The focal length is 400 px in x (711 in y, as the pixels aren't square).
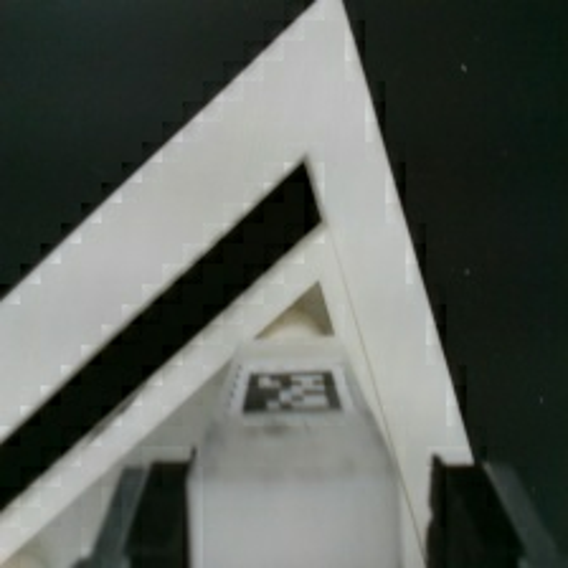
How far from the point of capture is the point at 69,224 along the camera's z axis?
148mm

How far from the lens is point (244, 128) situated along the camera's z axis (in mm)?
119

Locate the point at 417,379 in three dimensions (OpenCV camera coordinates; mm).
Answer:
(39, 17, 121)

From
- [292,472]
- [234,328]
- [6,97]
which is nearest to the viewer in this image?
[292,472]

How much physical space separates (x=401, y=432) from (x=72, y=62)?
0.134 meters

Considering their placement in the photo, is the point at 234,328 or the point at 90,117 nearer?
the point at 234,328

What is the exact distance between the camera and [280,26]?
144 mm

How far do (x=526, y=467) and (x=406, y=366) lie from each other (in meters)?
0.070

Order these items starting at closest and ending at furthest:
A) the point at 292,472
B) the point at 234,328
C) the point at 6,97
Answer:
the point at 292,472, the point at 234,328, the point at 6,97

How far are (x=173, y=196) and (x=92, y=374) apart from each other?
5.6cm

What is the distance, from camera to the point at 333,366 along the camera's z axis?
0.093 meters

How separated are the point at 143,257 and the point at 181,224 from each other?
1.3cm

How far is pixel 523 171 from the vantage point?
0.148m

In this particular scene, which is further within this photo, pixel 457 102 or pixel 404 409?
pixel 457 102

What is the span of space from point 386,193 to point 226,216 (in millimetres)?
48

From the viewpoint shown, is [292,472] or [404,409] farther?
[404,409]

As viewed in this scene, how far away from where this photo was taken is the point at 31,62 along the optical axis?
0.474 feet

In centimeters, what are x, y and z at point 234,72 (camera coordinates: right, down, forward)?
(-1.9, -4.2, 14.5)

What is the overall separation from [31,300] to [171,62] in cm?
6.4

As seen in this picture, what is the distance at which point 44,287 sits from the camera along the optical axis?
0.120m

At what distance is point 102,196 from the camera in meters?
0.147

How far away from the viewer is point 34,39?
0.473 ft

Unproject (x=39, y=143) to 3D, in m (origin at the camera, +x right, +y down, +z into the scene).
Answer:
(-0.090, -0.028, 0.146)
